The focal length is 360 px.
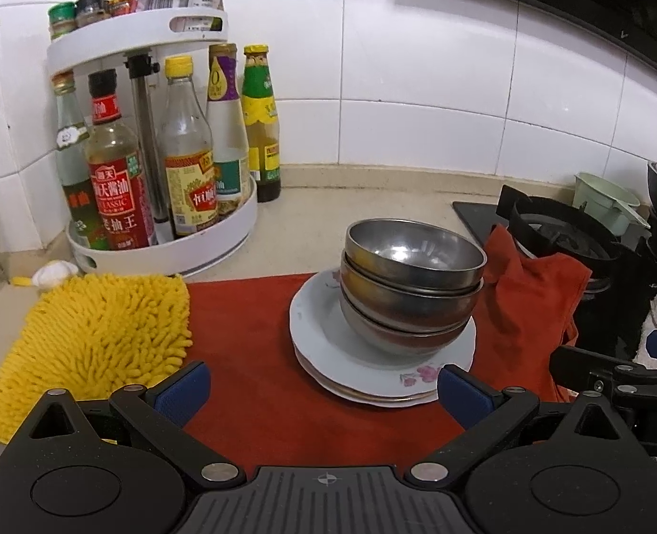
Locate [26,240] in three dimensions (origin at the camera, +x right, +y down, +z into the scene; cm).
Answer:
(-34.4, -3.7, 29.6)

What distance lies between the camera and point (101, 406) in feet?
0.270

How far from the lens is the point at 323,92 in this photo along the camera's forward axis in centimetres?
41.5

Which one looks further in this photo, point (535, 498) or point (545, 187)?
point (545, 187)

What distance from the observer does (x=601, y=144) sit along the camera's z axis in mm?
434

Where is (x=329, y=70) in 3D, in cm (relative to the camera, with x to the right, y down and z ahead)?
(0.2, -24.8, 39.8)

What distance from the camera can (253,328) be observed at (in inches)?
11.03

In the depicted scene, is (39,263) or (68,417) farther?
(39,263)

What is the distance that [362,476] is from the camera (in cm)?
5.9

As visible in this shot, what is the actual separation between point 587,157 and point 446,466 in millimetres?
602

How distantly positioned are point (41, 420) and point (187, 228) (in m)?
0.290

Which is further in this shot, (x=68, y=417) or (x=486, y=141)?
(x=486, y=141)

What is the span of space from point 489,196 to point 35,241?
0.617 meters

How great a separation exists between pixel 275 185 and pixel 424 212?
0.677 ft

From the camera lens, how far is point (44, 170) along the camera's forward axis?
0.296 m

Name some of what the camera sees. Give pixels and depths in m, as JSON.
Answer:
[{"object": "white two-tier turntable rack", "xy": [214, 253], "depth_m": 0.352}]

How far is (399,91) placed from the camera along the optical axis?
41.4 centimetres

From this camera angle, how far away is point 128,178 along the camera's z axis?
0.881 ft
